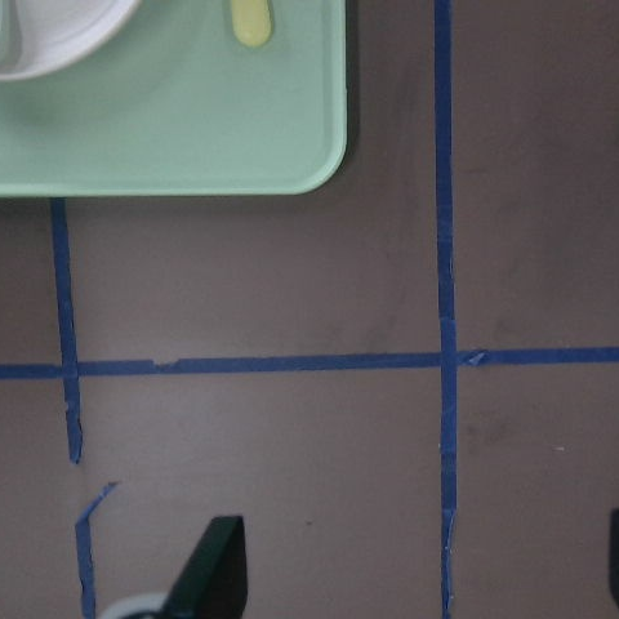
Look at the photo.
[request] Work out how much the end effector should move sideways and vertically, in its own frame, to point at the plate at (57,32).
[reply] 8.2in left, 8.1in up
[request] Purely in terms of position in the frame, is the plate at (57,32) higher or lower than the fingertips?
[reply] Higher
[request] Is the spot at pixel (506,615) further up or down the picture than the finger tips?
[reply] Down
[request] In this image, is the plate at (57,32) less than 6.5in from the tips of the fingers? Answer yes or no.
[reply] No
